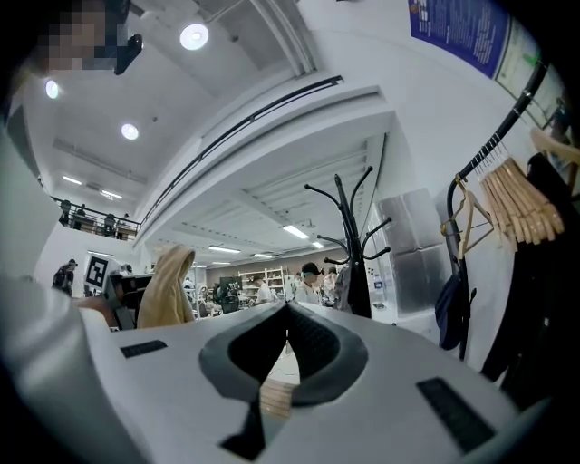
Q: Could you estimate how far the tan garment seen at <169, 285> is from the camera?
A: 18.0cm or so.
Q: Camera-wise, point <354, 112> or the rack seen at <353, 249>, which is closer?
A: The rack seen at <353, 249> is closer.
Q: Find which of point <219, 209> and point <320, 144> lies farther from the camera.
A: I think point <219, 209>.
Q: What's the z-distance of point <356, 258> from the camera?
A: I'd estimate 49.3cm.
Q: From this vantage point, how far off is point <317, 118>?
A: About 96.1cm.
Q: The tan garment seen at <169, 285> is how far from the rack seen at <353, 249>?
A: Around 55.6cm, point to point.
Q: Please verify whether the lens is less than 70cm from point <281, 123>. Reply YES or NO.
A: NO.
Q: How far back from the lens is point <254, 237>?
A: About 434.5cm.
